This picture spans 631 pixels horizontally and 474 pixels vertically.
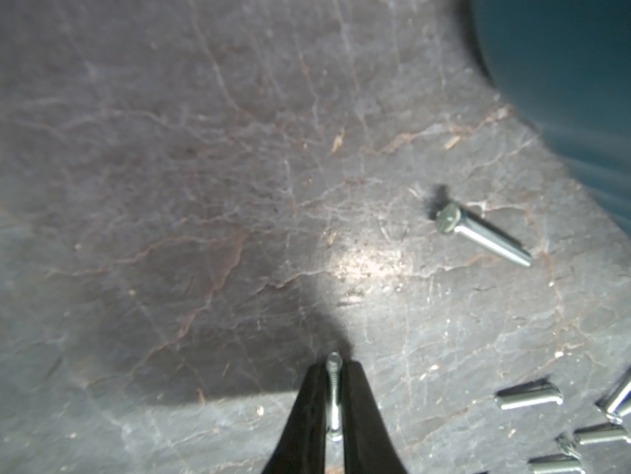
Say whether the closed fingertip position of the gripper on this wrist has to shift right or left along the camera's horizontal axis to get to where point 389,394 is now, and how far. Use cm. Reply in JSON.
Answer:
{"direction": "right", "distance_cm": 2.5}

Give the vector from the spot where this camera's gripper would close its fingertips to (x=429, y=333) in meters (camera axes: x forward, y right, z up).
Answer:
(0.002, 0.038, 0.014)

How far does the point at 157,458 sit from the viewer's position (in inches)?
3.73

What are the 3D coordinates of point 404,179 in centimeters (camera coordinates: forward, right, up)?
(7.2, 2.5, 1.5)

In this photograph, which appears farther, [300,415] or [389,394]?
[389,394]

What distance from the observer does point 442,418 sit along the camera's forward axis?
12.3 centimetres

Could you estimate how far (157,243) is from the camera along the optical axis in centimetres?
6.6

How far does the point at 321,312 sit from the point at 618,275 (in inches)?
5.20

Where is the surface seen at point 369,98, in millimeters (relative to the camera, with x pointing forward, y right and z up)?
(62, 13, 31)

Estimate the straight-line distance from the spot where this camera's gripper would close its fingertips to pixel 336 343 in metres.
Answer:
0.01

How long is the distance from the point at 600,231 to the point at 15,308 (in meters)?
0.18

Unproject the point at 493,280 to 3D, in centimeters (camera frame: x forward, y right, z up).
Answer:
(9.4, 6.6, -1.5)

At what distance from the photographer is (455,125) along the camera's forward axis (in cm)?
6.9

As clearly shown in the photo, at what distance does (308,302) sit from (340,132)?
0.05 meters

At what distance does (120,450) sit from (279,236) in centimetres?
8.5

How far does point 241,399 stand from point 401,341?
5.9 centimetres

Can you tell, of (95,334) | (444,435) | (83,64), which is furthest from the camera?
(444,435)

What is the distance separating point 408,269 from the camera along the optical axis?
84 millimetres

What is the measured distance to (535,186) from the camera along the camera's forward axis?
0.08 metres

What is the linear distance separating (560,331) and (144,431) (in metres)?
0.17

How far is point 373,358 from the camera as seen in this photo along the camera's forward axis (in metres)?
0.10

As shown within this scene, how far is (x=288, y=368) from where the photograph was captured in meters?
0.09

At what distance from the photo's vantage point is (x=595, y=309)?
4.53 inches

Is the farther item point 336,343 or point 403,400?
point 403,400

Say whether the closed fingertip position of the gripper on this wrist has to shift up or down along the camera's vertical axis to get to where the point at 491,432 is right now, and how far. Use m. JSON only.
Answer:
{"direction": "down", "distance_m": 0.050}

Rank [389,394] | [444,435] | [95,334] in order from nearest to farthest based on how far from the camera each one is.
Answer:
1. [95,334]
2. [389,394]
3. [444,435]
